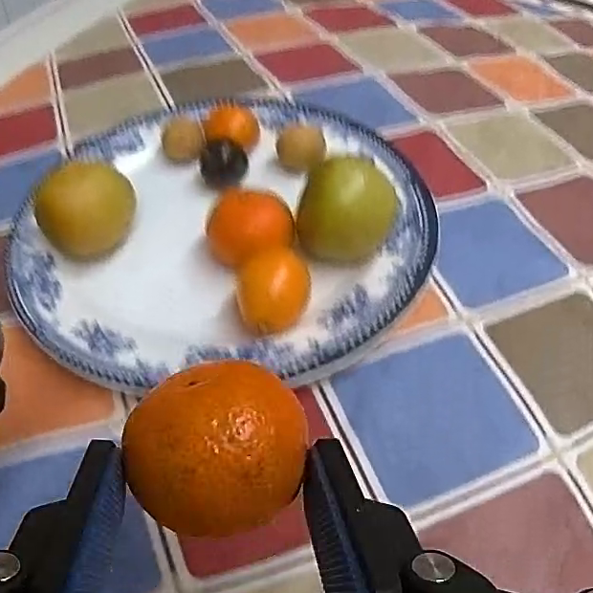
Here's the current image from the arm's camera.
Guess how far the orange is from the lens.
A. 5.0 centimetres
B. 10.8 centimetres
B
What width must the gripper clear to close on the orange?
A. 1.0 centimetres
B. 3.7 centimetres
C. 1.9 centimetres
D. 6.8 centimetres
B
